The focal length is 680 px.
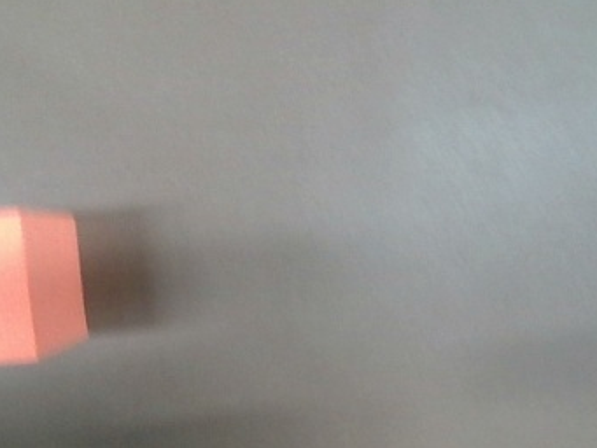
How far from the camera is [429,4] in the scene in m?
0.326

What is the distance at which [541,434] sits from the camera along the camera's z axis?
0.325 meters

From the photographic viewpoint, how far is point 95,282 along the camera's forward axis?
0.332m

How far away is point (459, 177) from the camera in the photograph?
0.326 meters

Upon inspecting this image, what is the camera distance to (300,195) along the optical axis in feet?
1.077

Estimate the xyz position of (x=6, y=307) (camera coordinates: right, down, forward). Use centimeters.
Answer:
(-11.7, 3.3, 26.9)

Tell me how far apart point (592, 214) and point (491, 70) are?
84 millimetres

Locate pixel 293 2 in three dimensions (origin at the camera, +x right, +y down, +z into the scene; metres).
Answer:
(-0.002, -0.103, 0.328)

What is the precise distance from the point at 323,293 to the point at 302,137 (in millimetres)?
75

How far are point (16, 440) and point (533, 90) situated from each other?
306 mm

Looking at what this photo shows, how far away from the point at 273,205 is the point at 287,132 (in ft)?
0.116

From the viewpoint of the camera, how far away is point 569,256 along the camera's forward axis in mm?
324

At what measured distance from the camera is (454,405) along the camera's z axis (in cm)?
32.6

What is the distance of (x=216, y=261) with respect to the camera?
1.081 feet

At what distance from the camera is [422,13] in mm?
326

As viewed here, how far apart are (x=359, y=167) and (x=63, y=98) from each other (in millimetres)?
145

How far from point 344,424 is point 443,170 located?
133mm

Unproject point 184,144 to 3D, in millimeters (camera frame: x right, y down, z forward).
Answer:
(-54, -38, 330)
